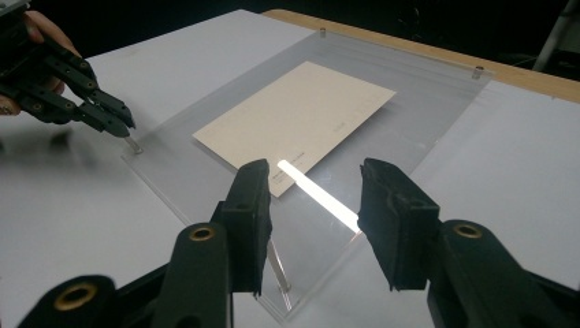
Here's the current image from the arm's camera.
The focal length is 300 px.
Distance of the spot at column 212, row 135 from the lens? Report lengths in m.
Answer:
0.319 meters
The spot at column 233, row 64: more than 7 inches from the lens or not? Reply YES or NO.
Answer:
YES
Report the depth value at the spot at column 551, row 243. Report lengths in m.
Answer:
0.198 meters
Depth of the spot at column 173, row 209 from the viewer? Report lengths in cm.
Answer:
25.2 centimeters
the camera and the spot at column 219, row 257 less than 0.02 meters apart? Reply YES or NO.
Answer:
NO
